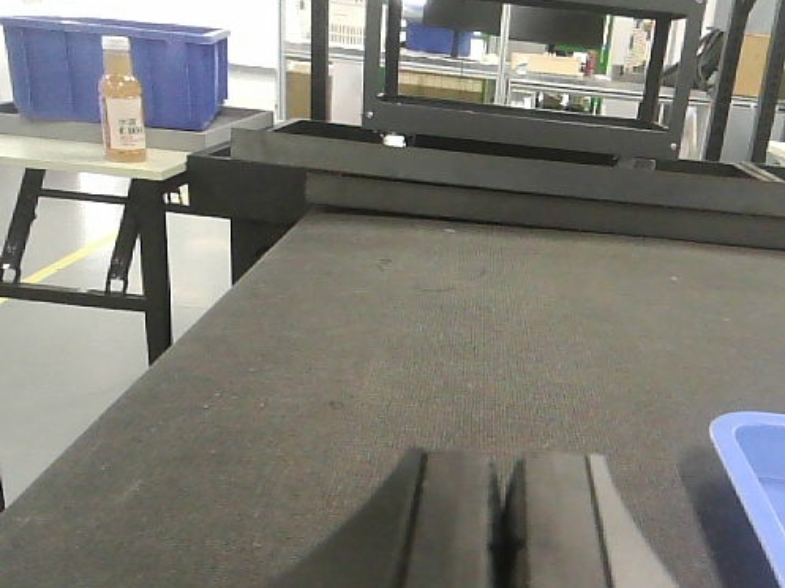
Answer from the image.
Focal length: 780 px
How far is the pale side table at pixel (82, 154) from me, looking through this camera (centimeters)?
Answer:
119.2 cm.
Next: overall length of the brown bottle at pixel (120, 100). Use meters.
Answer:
0.189 m.
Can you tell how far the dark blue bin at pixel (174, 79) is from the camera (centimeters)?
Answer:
128.2 cm.
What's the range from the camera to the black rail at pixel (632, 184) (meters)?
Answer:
0.948 m.
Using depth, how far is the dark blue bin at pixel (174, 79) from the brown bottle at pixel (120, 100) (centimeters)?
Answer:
14.8 cm.
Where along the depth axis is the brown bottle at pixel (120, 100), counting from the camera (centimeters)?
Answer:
115.7 cm.
